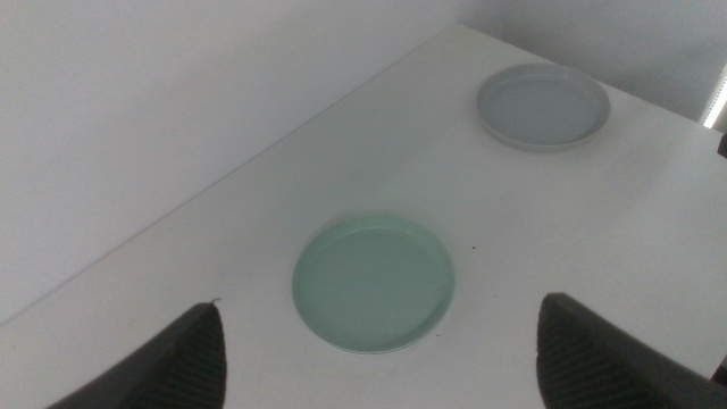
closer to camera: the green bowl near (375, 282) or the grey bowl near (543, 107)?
green bowl
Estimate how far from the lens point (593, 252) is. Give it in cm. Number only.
59.4
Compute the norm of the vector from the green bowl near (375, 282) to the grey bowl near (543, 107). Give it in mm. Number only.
364
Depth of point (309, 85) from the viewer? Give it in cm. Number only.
77.4
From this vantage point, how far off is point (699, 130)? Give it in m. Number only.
0.696
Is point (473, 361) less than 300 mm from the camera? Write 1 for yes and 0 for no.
0
